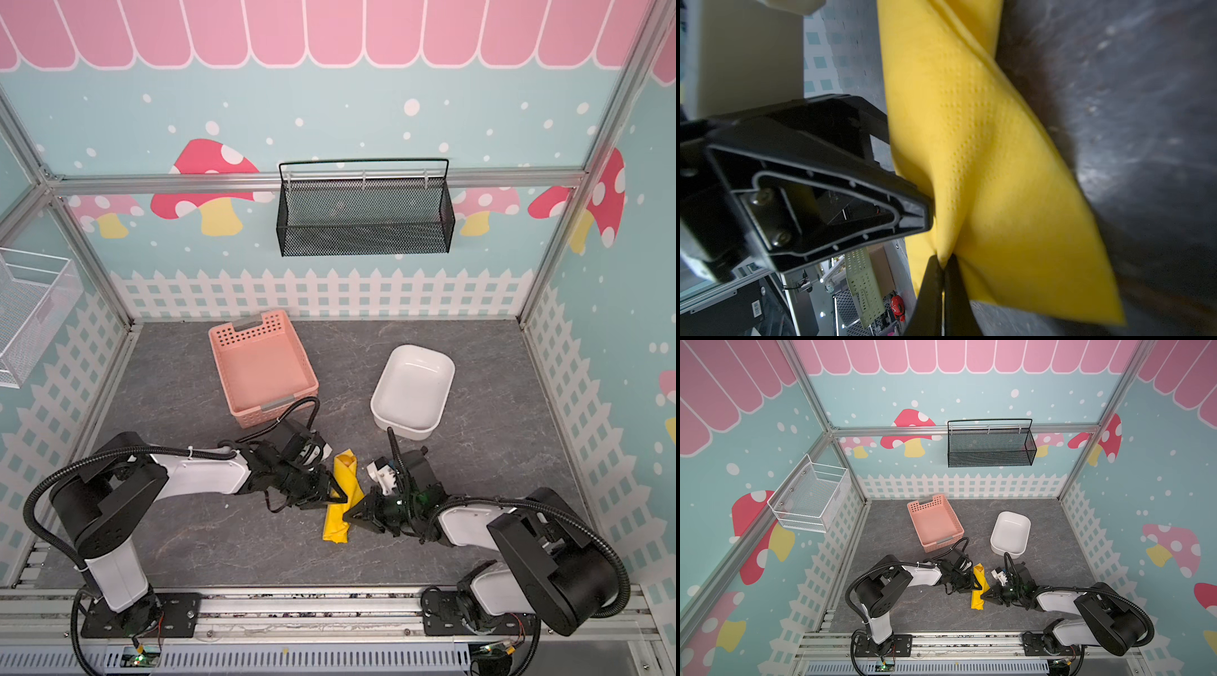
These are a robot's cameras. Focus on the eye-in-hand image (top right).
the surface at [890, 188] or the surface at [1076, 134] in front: surface at [1076, 134]
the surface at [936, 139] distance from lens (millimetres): 68
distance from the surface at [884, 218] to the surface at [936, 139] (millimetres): 42
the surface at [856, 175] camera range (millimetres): 74
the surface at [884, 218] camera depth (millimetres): 84
